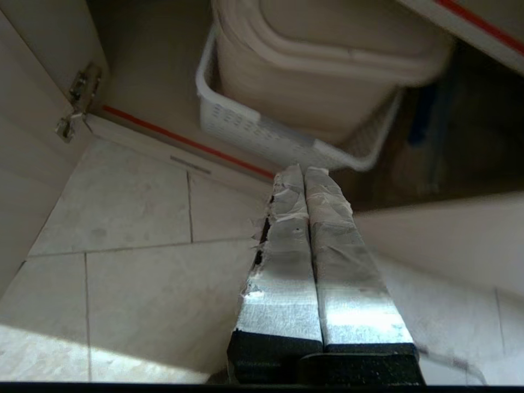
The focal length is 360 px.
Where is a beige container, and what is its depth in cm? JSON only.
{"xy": [317, 56], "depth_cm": 34.1}
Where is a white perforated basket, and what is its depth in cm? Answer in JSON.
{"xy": [230, 120], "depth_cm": 48.9}
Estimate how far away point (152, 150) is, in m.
0.58
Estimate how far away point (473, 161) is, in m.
0.54
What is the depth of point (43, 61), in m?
0.36
